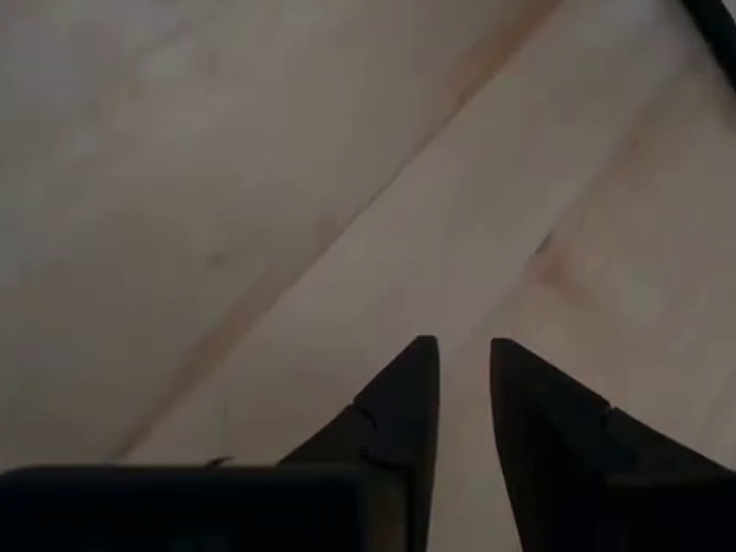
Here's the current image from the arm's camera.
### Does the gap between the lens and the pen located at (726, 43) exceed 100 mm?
yes

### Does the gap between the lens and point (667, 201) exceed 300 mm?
no

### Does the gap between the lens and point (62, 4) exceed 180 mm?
no

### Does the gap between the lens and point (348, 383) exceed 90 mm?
yes

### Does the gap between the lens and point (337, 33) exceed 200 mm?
no

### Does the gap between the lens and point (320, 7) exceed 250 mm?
no

